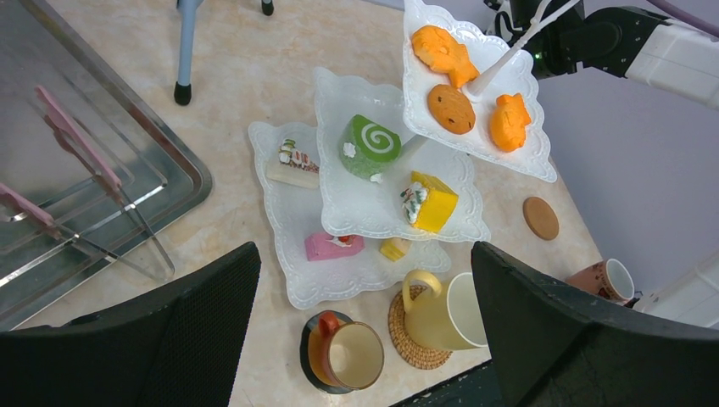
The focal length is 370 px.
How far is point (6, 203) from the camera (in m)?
0.33
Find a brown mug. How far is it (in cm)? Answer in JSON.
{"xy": [603, 279], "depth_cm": 59.1}
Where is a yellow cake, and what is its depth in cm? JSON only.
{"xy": [430, 198], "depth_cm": 34.9}
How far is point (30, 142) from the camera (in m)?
0.36
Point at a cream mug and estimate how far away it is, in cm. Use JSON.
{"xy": [443, 317], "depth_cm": 39.0}
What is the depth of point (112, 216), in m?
0.37
